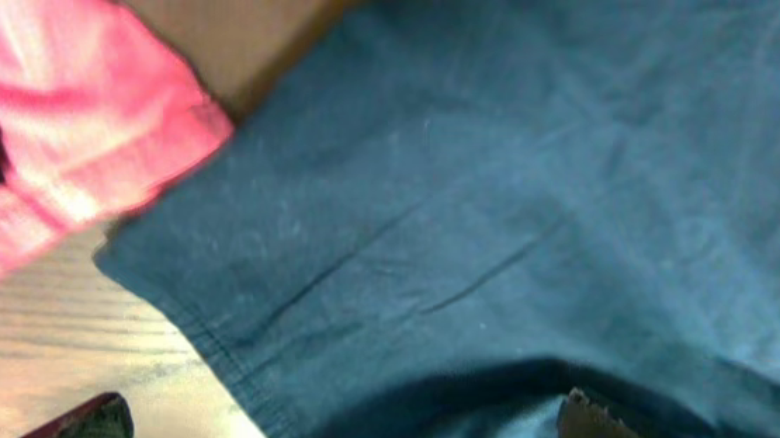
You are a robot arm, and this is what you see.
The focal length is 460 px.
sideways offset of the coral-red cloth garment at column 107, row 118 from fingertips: Left by 9.1 cm
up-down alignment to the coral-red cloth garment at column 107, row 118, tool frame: Up by 4.2 cm
